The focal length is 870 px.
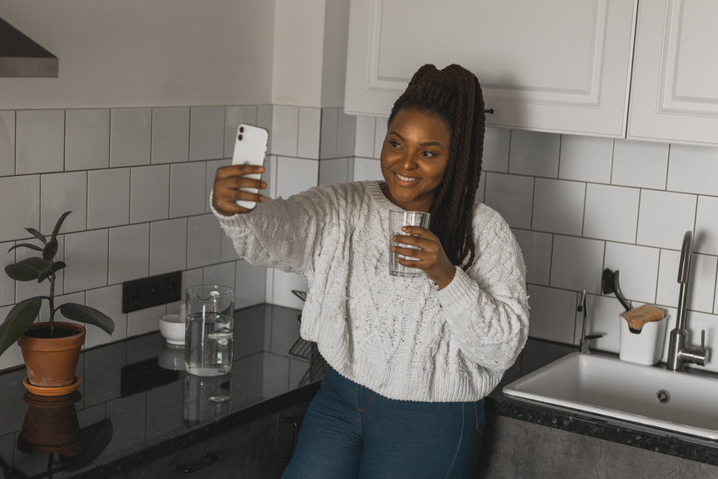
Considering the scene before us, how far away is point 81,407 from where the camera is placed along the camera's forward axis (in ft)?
5.76

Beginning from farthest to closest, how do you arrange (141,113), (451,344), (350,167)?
(350,167) > (141,113) > (451,344)

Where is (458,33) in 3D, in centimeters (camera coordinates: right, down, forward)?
(24, -50, 211)

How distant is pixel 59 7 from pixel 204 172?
0.62 meters

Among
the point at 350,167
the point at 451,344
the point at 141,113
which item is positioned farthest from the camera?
the point at 350,167

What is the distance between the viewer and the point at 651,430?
179 centimetres

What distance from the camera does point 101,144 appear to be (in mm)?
2061

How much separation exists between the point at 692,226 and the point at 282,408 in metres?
1.14

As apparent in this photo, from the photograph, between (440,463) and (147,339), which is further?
(147,339)

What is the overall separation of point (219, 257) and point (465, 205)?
91cm

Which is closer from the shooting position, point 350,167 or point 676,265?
point 676,265

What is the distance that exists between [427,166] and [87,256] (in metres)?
0.87

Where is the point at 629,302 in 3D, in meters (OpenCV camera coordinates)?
(0.72, 0.17, 2.32)

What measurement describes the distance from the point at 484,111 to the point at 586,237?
0.67 m

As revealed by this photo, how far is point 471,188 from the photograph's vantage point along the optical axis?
1.84 metres

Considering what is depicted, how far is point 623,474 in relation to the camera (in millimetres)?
1804

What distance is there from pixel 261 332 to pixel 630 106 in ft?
3.70

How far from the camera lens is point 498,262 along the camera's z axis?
1782 millimetres

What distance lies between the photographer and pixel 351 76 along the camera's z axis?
2.30 meters

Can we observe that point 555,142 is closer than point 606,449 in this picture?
No

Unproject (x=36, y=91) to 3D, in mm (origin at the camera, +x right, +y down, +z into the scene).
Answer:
(-712, -327, 1898)

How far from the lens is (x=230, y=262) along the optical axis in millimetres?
2527

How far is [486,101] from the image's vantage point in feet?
6.87
